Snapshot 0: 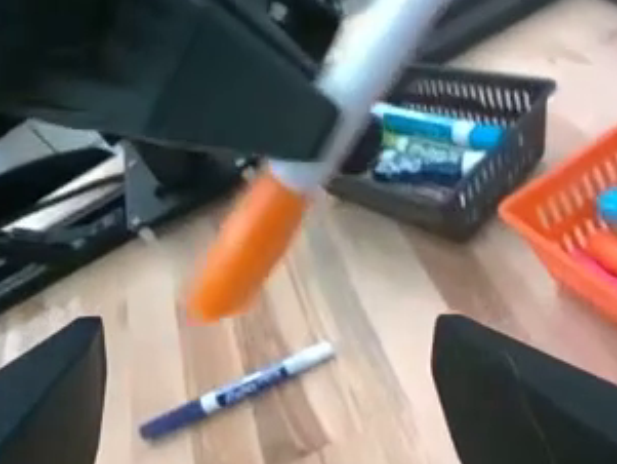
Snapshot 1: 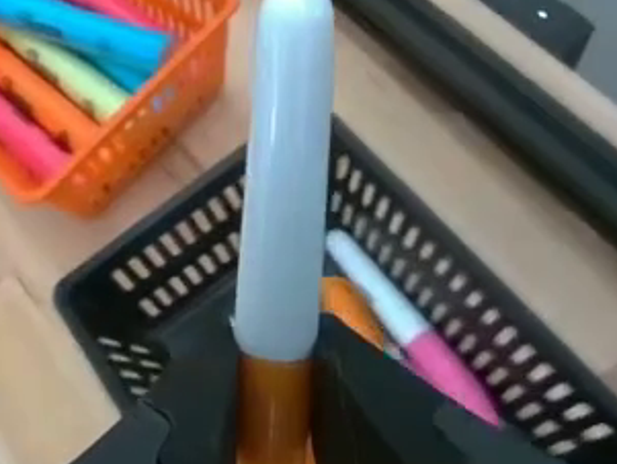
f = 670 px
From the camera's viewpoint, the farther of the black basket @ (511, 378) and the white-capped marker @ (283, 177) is the black basket.
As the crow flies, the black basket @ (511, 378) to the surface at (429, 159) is ten centimetres.
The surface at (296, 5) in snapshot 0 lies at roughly twenty-three centimetres from the camera.
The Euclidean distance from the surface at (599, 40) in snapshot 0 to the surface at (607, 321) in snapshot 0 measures twenty-five centimetres.
